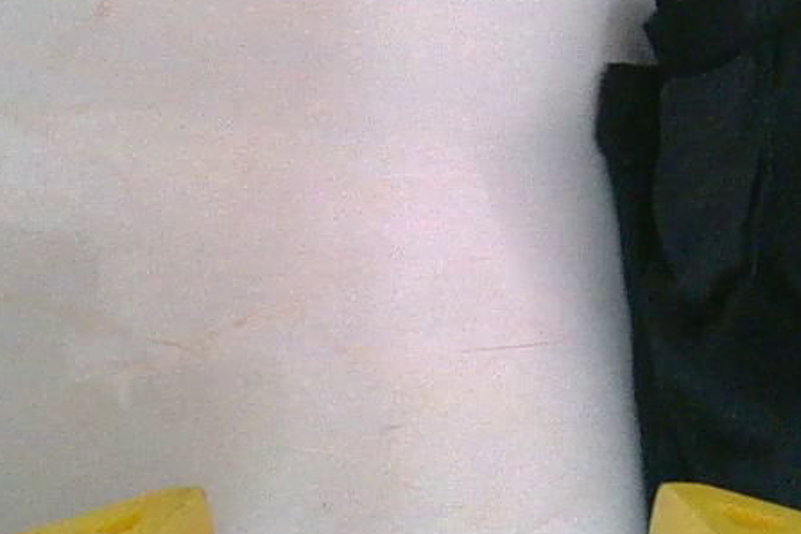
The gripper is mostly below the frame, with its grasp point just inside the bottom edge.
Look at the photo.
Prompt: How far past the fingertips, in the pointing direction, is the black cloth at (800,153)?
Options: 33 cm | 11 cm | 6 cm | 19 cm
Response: 11 cm

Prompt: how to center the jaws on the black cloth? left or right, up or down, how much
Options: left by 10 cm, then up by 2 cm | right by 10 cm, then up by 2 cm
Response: right by 10 cm, then up by 2 cm

